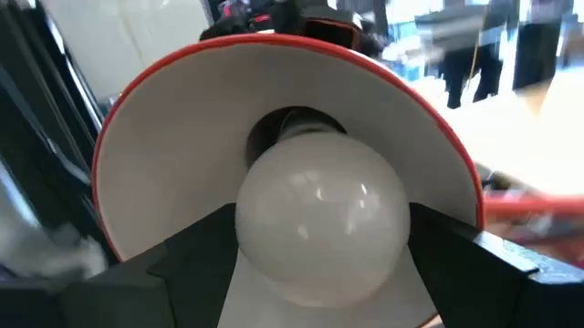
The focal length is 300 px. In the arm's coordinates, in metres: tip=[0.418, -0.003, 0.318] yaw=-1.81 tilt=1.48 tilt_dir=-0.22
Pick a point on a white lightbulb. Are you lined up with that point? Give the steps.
White lightbulb: at (318, 219)
Where the gripper would land if it went straight down: (325, 215)
Error right in the image ≈ -0.001 m
Error up in the image ≈ -0.026 m
Image right, in the arm's axes = (cos(yaw), sin(yaw)) = (cos(-1.81), sin(-1.81)) = (-0.237, -0.972)
Image up, in the arm's axes = (-sin(yaw), cos(yaw)) = (0.972, -0.237)
Move = error right · image right + error up · image up = -0.001 · (-0.237, -0.972) + (-0.026) · (0.972, -0.237) = (-0.025, 0.007) m
Goal = tip + move = (0.418, -0.003) + (-0.025, 0.007) = (0.393, 0.004) m
Distance to move = √((-0.025)² + 0.007²) = 0.026 m
Lined up (within 0.02 m)? 0.026 ≥ 0.02, so no
